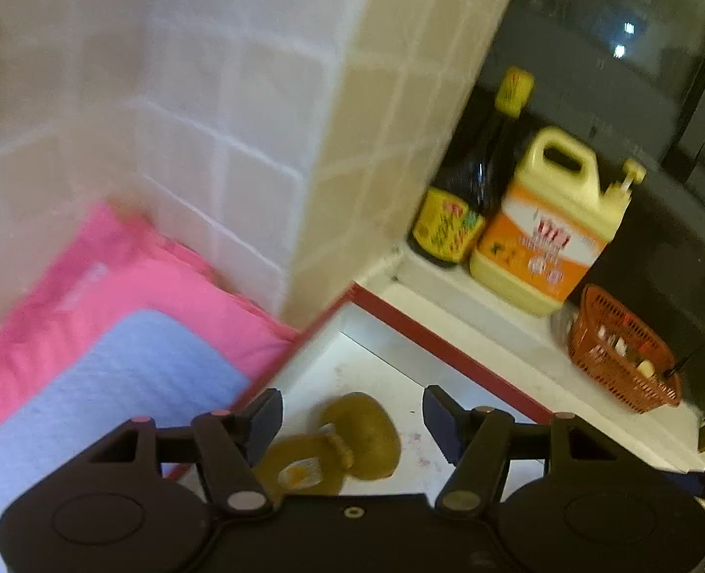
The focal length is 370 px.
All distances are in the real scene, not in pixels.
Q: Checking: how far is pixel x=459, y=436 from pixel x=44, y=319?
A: ~34.4 cm
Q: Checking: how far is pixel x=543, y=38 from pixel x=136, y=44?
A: ~43.1 cm
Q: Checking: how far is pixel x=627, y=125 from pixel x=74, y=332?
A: ~63.4 cm
